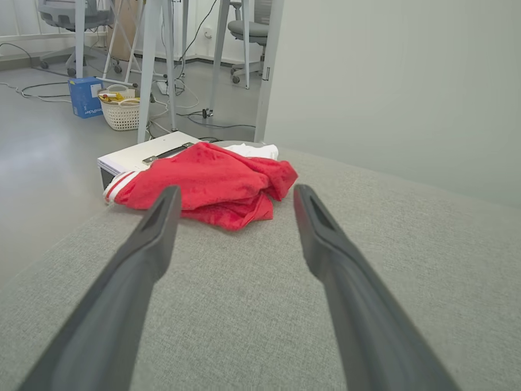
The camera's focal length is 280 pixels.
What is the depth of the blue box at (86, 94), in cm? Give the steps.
Physical size: about 21.3 cm
Edges: (85, 78), (89, 117)
Apparent size = sqrt((89 - 85)^2 + (117 - 78)^2) = 39 px
Depth = focal length * physical size / apparent size = 280 * 21.3 / 39 = 152.9 cm
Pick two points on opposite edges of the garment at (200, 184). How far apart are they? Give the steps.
Physical size: about 9.7 cm
Edges: (193, 218), (210, 144)
Apparent size = sqrt((210 - 193)^2 + (218 - 144)^2) = 76 px
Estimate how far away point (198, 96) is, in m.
2.10
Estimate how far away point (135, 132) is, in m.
1.45
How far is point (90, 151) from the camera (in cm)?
128.3
